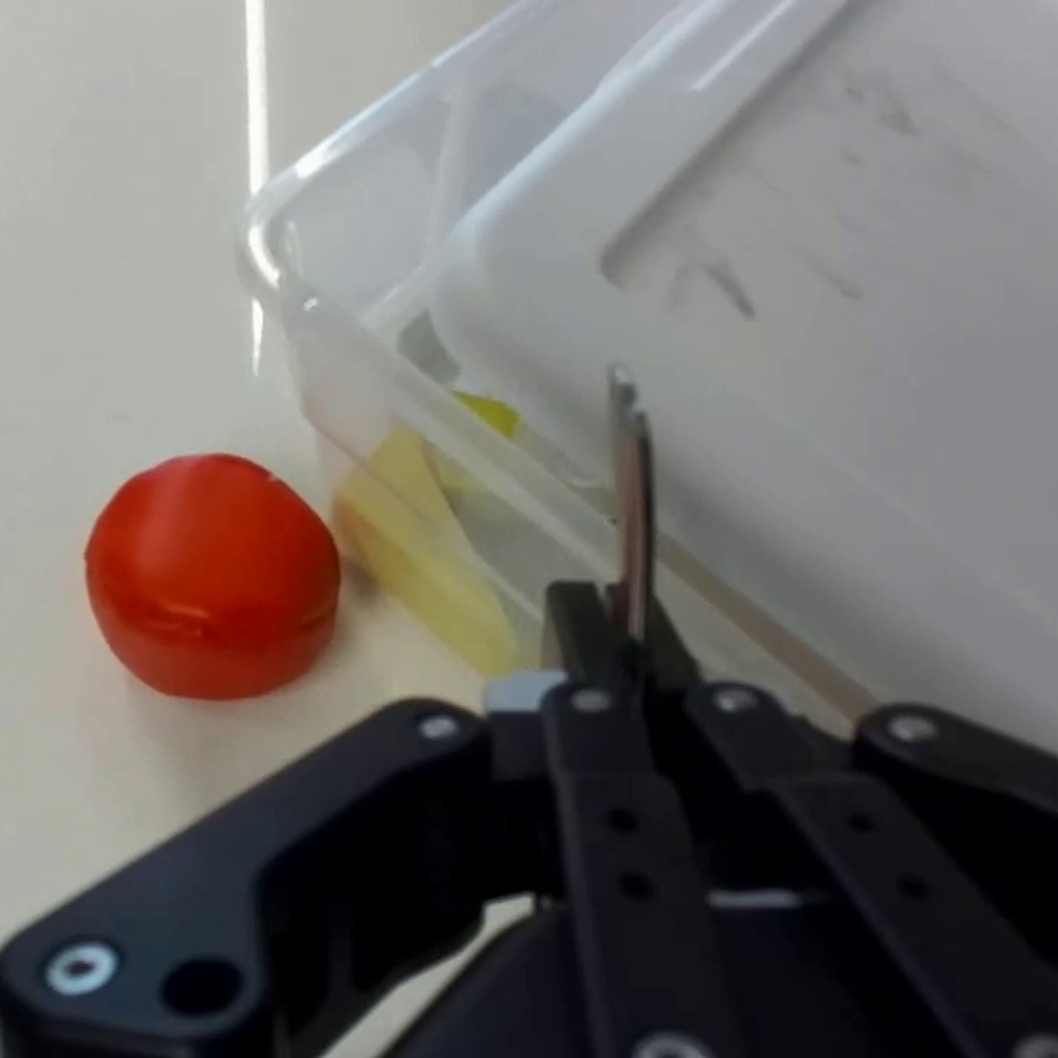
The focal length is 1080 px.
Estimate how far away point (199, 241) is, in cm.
32.8
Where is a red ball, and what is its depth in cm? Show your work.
Pixel: (212, 578)
Edge pixels: (85, 576), (341, 576)
Size in pixels = 341 − 85 = 256 px
Actual size ≈ 5.7 cm
Distance from the camera = focal length × actual size ÷ size in pixels = 1080 × 5.7 ÷ 256 = 24.0 cm
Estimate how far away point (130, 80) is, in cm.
35.2
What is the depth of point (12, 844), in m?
0.243
